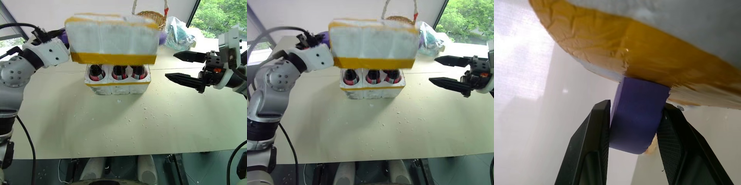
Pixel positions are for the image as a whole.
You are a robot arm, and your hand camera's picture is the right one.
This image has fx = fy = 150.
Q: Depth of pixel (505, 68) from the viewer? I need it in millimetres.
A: Roughly 427 millimetres.
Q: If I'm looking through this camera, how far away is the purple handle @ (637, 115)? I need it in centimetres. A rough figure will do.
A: The depth is 8 centimetres.
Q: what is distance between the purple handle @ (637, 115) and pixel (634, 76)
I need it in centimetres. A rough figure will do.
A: Just about 2 centimetres.
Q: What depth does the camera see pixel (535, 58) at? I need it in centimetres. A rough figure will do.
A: It's roughly 43 centimetres from the lens.
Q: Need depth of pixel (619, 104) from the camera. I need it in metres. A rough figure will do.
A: It's 0.08 metres away.
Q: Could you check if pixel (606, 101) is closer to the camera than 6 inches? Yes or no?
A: Yes.
